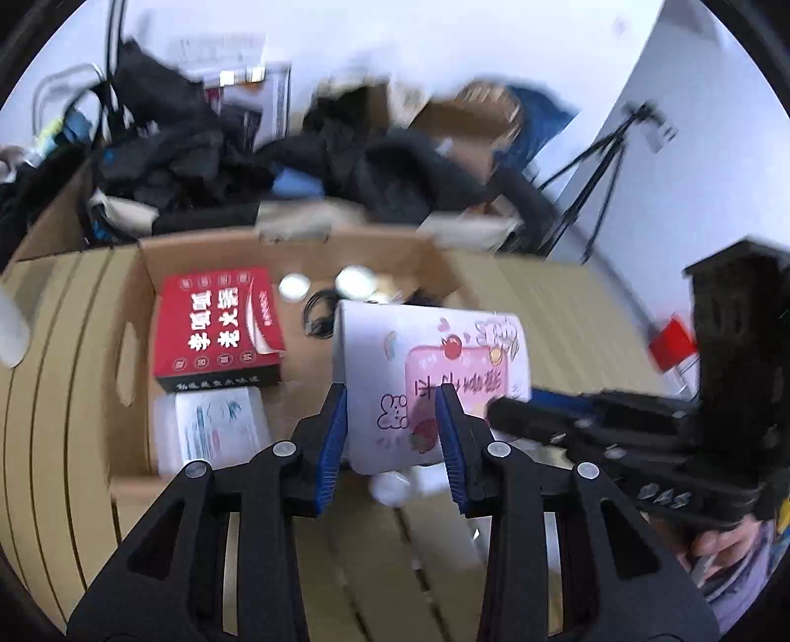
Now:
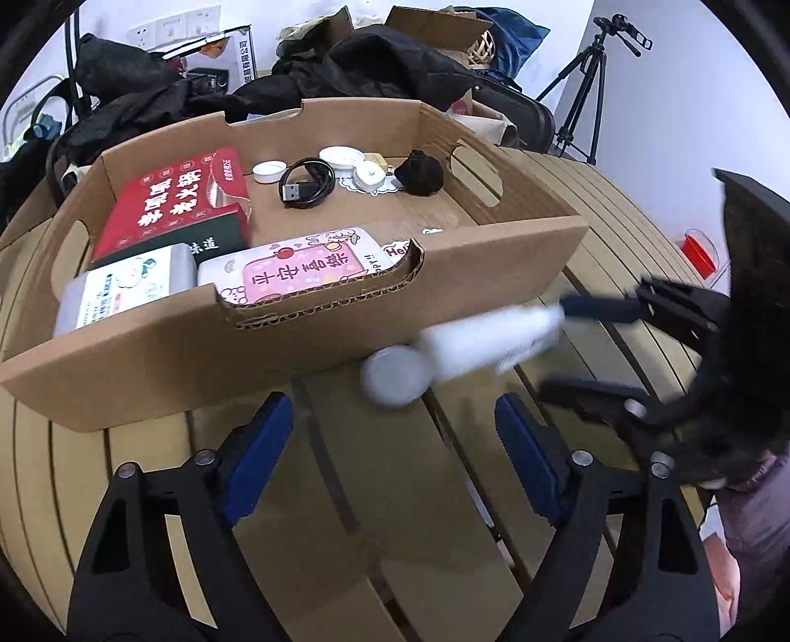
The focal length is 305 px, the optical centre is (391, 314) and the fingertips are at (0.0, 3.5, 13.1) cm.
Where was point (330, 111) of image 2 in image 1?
[352, 240]
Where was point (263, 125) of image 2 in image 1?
[290, 246]
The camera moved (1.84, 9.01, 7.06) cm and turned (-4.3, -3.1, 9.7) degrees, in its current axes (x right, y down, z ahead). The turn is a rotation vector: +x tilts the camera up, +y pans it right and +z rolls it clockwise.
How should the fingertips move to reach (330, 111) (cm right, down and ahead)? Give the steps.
Match in image 1: (352, 240)
Lens distortion: too large to triangulate
Depth ≈ 22.0 cm
Right of the camera ≈ -5.4 cm
Down from the camera ≈ -17.8 cm
From the fingertips = (right, down, depth) − fingertips = (-5.4, -17.8, 22.0) − (0.0, 3.5, 13.1) = (-5.4, -21.3, 8.9) cm
Would closing now pinch that exact spot? no
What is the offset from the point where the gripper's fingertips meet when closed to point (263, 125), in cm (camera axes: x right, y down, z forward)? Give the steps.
Match in image 1: (290, 246)
Lens distortion: too large to triangulate
Depth ≈ 20.2 cm
Right of the camera ≈ -10.7 cm
Down from the camera ≈ -15.8 cm
From the fingertips = (right, down, depth) − fingertips = (-10.7, -15.8, 20.2) − (0.0, 3.5, 13.1) = (-10.7, -19.3, 7.1) cm
Would closing now pinch that exact spot? no
